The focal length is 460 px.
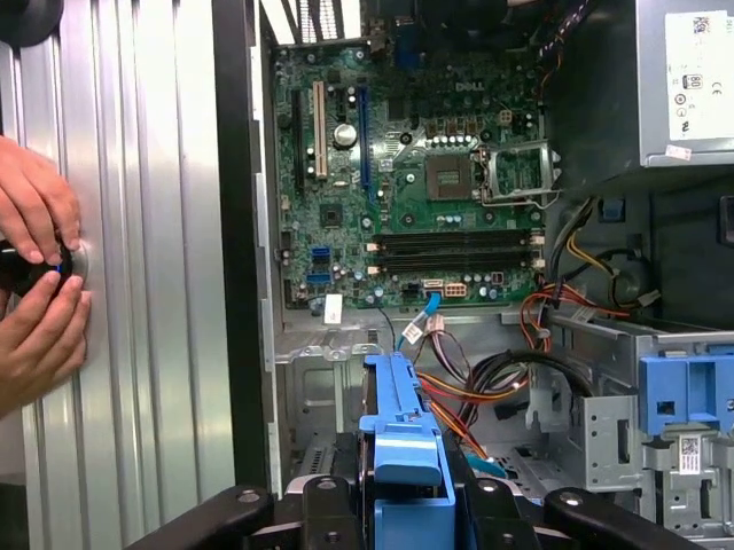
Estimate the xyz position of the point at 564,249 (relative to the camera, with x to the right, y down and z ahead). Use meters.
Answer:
(0.187, -0.030, 0.428)

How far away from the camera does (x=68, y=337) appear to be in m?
0.412

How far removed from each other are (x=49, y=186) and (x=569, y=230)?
0.472m

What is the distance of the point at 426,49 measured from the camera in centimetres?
38.4

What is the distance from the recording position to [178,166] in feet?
1.432

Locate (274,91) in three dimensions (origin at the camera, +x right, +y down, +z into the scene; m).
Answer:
(-0.085, -0.175, 0.415)

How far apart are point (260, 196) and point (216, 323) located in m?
0.209

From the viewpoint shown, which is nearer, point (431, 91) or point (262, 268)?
point (262, 268)

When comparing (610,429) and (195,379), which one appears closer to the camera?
(610,429)

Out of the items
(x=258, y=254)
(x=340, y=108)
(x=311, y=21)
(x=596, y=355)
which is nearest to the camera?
(x=258, y=254)

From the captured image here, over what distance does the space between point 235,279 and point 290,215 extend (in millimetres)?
162

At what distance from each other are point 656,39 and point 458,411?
1.001ft

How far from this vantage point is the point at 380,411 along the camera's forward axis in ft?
0.522

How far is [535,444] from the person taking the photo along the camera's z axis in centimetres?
43.9

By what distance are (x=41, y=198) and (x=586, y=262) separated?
50.2cm

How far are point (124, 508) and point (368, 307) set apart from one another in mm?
316

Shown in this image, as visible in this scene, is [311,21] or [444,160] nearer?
[311,21]

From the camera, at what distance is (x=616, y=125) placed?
0.996 feet

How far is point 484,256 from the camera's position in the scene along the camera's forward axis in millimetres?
416

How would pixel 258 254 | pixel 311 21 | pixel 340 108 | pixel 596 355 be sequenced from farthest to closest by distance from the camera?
1. pixel 340 108
2. pixel 311 21
3. pixel 596 355
4. pixel 258 254

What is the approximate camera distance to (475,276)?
1.346 feet

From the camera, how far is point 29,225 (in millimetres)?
389

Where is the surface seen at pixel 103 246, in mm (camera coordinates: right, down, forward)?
(-257, -33, 439)
